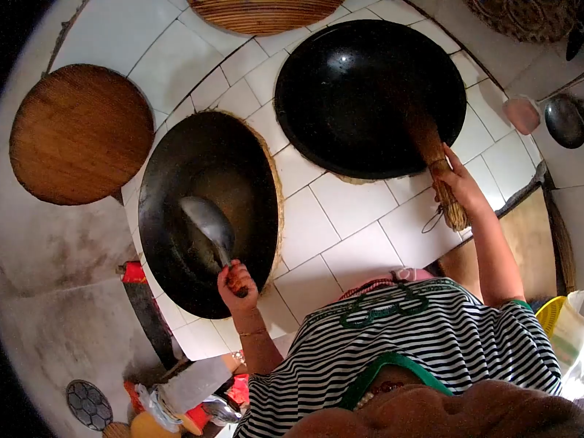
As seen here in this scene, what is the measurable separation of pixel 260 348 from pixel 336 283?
0.23 m

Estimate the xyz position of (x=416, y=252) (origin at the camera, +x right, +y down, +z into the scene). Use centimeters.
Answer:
(27.2, 7.6, 43.6)

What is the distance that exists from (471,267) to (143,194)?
107.6 cm

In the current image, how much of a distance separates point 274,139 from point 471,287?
1.968ft

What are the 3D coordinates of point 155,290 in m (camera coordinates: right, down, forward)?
(-0.563, 0.286, 0.758)

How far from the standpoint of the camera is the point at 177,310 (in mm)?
729

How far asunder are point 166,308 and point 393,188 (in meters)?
0.90

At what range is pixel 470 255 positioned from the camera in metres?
0.38

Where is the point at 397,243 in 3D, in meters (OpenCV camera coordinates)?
(0.230, 0.055, 0.452)

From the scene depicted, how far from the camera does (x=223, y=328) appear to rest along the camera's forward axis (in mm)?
654

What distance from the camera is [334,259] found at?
507 mm

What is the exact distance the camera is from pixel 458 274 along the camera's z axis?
1.267 feet

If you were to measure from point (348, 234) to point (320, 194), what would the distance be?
11.1 cm

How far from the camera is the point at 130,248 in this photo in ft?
5.10

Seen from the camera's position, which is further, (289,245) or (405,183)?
(289,245)

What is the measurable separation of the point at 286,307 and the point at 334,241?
21.5 centimetres

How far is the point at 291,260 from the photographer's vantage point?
541 millimetres

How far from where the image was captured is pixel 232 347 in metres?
0.64

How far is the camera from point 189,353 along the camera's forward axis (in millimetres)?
736
